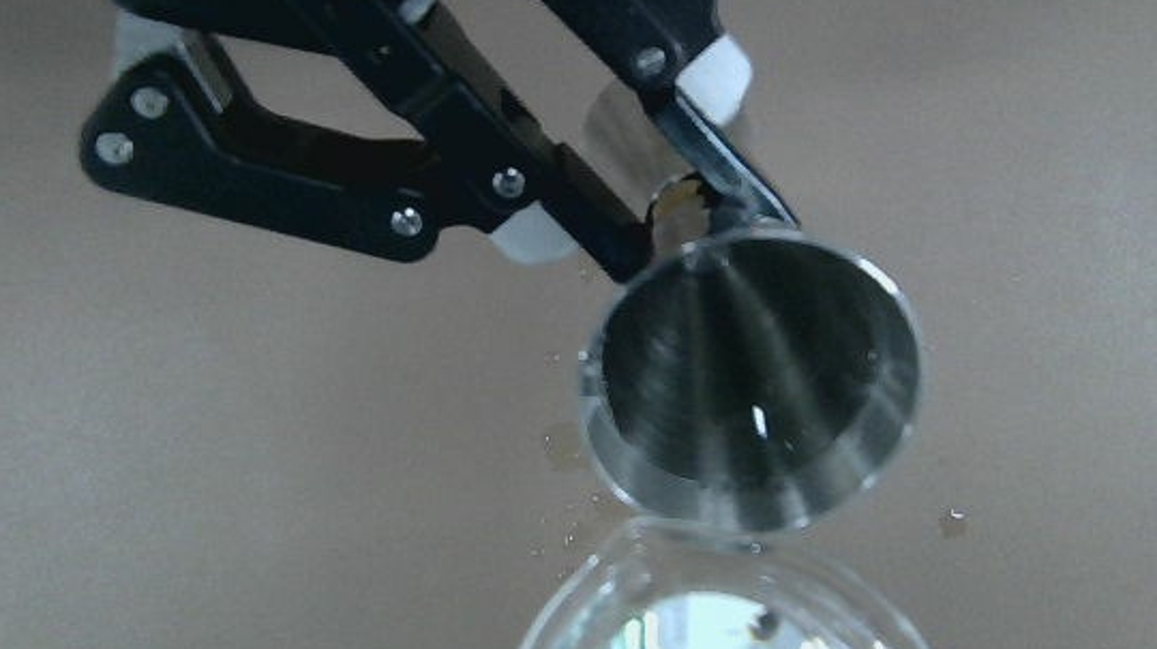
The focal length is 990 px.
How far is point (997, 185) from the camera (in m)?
0.390
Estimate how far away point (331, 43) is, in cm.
14.5
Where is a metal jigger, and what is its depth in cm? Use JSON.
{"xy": [748, 373], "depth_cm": 14.3}
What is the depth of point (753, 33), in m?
0.373
